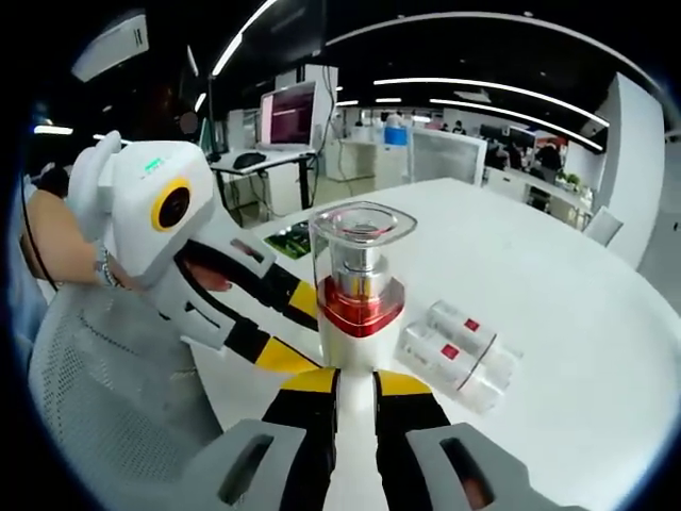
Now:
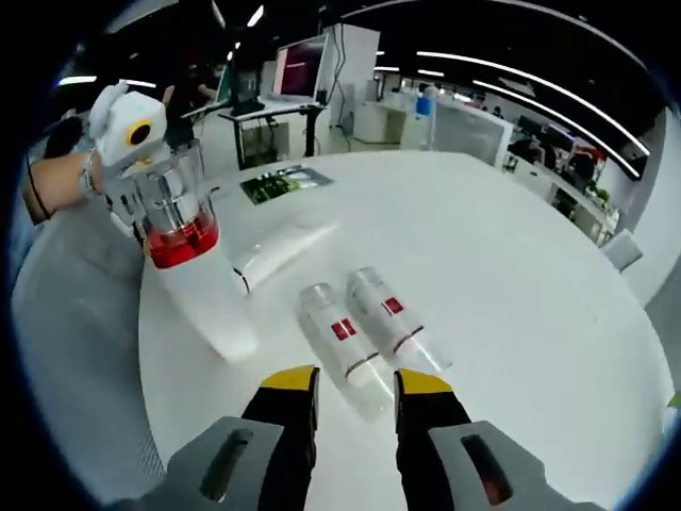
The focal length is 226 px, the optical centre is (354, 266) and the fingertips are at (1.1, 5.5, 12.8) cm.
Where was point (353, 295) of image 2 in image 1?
[435, 326]
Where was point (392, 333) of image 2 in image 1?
[477, 346]
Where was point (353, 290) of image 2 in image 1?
[434, 322]
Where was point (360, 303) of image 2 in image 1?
[444, 331]
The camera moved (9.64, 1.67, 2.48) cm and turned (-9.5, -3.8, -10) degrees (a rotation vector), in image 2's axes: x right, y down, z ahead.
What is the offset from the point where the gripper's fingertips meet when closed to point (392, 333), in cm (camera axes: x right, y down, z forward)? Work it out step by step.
Match in image 1: (477, 346)
Lens distortion: too large to triangulate
Depth by eye: about 17.6 cm
Right of the camera: about 3.1 cm
Down from the camera: about 5.5 cm
Offset = (right, down, depth) - fingertips = (3.1, 5.5, 17.6) - (1.1, 5.5, 12.8) = (2.0, 0.0, 4.8) cm
Is that point where the fingertips would close? no
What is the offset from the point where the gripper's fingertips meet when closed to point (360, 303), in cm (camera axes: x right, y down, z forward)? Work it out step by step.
Match in image 1: (444, 331)
Lens distortion: too large to triangulate
Depth by eye: about 20.4 cm
Right of the camera = (x - centre x) * depth / focal length = (360 - 354) * 20.4 / 226 = 0.5 cm
Down from the camera = (y - centre y) * depth / focal length = (303 - 266) * 20.4 / 226 = 3.3 cm
Offset = (right, down, depth) - fingertips = (0.5, 3.3, 20.4) - (1.1, 5.5, 12.8) = (-0.6, -2.2, 7.6) cm
Is that point where the fingertips would close? no
